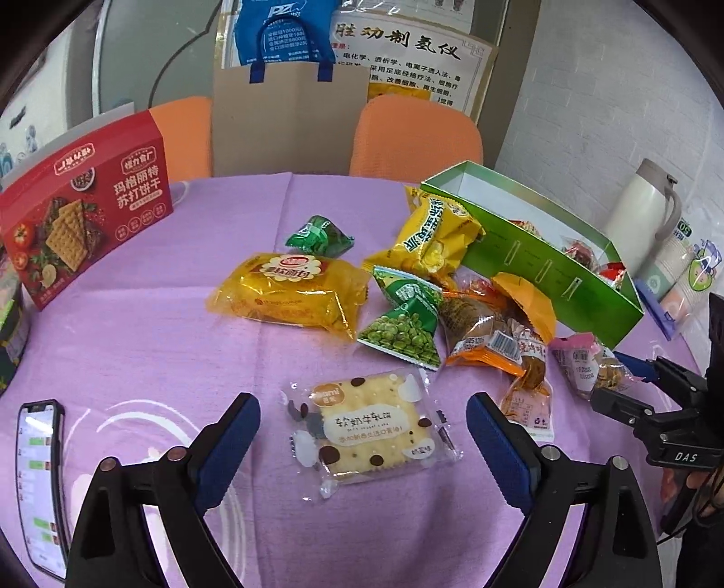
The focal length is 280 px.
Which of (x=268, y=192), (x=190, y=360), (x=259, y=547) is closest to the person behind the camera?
(x=259, y=547)

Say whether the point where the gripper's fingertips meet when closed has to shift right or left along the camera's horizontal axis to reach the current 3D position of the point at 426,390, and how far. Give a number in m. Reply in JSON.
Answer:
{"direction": "right", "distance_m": 0.042}

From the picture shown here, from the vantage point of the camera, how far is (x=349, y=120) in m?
0.617

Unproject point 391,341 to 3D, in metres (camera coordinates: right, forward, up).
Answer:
(0.018, 0.179, -0.015)

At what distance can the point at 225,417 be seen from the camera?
8.9 cm

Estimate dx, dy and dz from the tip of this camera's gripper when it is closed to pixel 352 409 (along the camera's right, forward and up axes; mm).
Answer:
(-6, 18, -16)

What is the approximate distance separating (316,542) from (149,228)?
367 mm

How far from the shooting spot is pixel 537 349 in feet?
0.581

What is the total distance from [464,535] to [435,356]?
119mm

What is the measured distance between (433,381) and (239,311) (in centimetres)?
14.5

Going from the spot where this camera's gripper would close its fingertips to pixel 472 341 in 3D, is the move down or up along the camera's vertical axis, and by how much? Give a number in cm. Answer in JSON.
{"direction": "up", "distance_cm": 2.0}

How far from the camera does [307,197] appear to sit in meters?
0.339

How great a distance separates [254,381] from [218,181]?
36.0 cm

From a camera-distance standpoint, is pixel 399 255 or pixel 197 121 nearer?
pixel 399 255

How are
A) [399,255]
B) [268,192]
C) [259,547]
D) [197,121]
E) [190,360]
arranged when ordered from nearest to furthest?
[259,547]
[190,360]
[399,255]
[268,192]
[197,121]

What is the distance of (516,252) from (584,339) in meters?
0.110

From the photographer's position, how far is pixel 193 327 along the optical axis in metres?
0.181

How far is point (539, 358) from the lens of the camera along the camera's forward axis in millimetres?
174

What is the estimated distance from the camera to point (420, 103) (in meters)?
0.544

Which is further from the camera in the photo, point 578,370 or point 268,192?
point 268,192

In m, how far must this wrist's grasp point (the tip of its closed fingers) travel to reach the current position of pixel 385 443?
0.034

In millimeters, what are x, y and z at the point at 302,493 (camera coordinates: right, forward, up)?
(-32, 124, -92)

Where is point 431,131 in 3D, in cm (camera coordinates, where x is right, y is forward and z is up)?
(17.5, 58.1, 47.6)

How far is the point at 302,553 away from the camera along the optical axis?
3.95 inches

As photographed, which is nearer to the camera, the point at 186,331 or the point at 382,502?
the point at 382,502

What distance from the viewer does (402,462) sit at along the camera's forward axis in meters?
0.129

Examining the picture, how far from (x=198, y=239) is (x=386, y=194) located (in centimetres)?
26.2
